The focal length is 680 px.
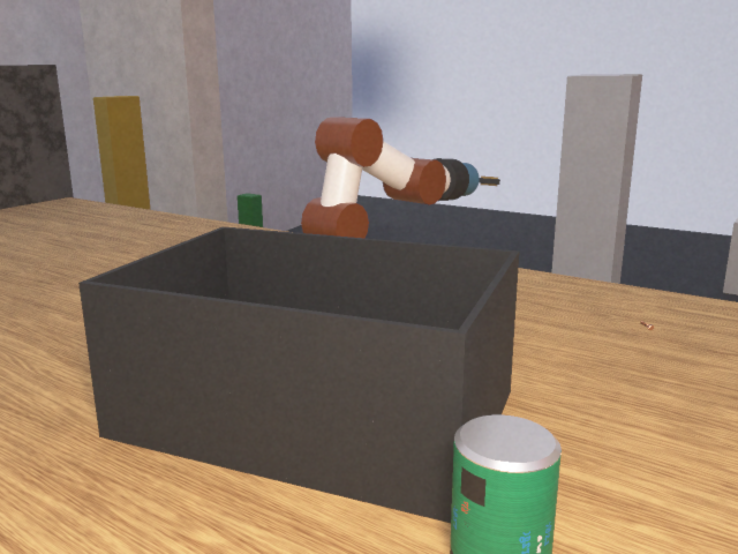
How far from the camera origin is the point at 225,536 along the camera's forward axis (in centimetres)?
54.9

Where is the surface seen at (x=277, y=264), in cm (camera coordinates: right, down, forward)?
(-11.7, -1.5, 85.7)

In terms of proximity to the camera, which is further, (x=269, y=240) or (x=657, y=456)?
(x=269, y=240)

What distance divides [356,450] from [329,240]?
309 millimetres

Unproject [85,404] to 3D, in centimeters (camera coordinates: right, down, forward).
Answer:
(-32.7, 14.7, 76.4)

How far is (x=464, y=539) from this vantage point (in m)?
0.49

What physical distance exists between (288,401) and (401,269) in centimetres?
26.0

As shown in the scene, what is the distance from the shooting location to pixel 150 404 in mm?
655

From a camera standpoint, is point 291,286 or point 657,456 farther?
point 291,286

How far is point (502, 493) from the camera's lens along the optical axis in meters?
0.46

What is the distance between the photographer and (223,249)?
34.35 inches

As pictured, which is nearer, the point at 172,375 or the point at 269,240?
the point at 172,375

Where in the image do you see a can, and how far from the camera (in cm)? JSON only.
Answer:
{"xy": [504, 487], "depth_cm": 46.0}

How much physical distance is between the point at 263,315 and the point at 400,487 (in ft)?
0.61

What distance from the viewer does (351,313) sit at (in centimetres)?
83.8

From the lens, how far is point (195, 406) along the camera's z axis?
0.64 meters

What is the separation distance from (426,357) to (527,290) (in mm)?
669

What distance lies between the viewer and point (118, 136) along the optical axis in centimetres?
227.1
